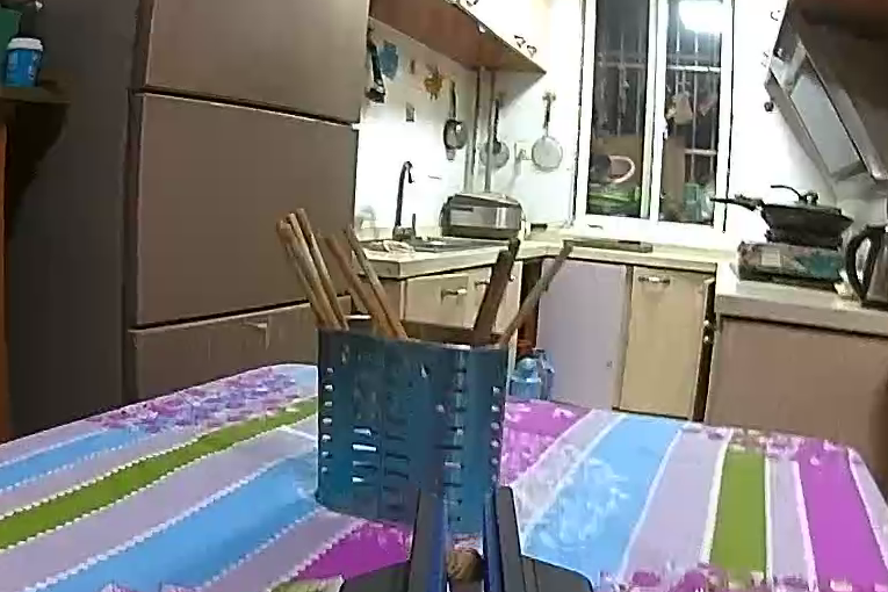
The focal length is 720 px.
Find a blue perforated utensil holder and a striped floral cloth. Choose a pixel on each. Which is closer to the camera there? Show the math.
Blue perforated utensil holder: at (406, 410), depth ≈ 49.1 cm
Striped floral cloth: at (149, 546), depth ≈ 43.5 cm
Comparison: 43.5 < 49.1
Answer: striped floral cloth
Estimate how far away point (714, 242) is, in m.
3.381
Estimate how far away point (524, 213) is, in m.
3.573
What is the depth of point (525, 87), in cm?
350.2
